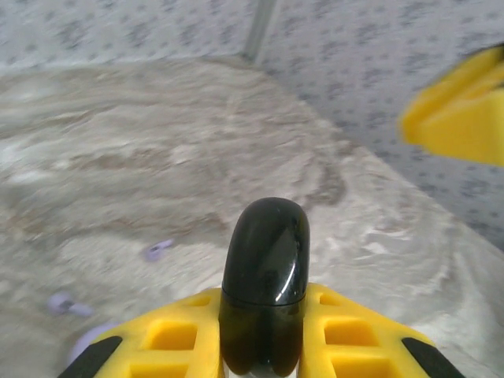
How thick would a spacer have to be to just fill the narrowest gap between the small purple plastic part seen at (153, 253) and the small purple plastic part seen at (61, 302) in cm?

6

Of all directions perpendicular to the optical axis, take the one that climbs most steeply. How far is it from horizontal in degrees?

49

